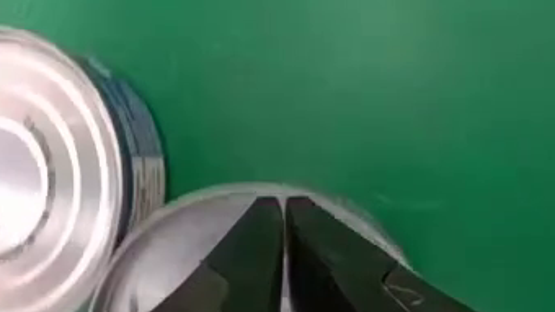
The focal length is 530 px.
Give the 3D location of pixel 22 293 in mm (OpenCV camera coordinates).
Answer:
(-65, 35, 132)

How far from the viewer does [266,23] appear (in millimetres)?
153

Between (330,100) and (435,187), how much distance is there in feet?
0.119

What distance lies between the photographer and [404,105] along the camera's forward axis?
0.483 feet

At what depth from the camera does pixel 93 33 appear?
0.533 feet

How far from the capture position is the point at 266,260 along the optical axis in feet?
0.248

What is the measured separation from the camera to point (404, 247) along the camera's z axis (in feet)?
0.483

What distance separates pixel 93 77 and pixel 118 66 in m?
0.028

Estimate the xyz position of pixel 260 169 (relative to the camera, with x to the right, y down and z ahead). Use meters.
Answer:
(-0.005, 0.004, 0.154)

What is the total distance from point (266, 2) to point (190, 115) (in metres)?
0.040

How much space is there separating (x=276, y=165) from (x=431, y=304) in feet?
0.298

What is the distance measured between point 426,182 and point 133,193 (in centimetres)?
7.8

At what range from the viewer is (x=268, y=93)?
15.3 centimetres

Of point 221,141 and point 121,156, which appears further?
point 221,141

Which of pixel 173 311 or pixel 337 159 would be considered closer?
pixel 173 311

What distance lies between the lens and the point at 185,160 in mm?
157

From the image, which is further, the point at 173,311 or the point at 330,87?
the point at 330,87

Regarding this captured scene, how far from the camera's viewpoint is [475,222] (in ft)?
0.473

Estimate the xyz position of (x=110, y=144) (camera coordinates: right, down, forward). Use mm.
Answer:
(-42, -3, 130)

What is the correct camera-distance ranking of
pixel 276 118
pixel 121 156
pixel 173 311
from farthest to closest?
pixel 276 118
pixel 121 156
pixel 173 311

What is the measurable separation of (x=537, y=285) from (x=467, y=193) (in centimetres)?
2.8

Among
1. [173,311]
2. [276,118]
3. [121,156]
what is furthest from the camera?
[276,118]

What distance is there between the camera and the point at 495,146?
14.3 centimetres
